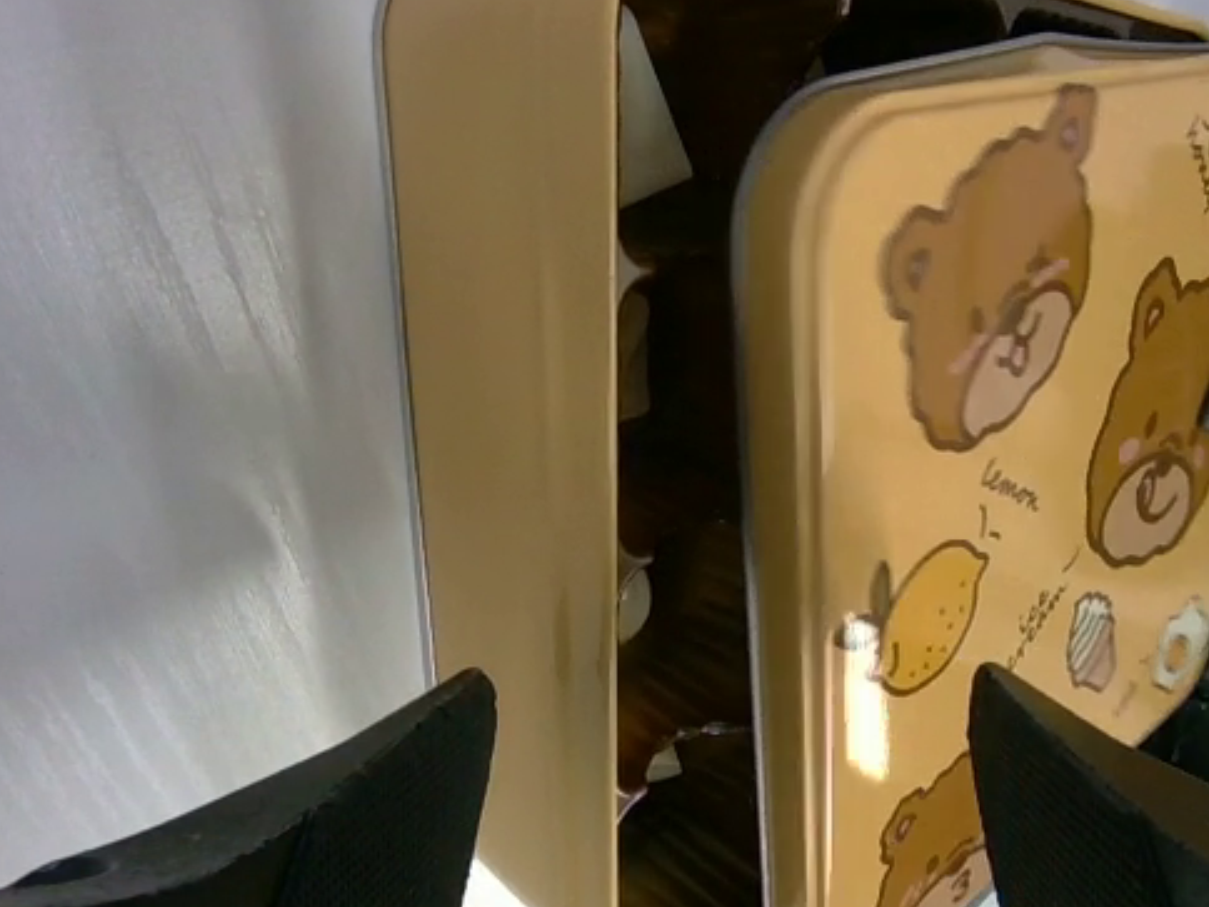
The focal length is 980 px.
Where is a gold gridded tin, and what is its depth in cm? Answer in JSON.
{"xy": [555, 510], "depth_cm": 14.5}
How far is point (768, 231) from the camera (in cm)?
12.8
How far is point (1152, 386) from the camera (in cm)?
21.6
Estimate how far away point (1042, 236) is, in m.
0.164
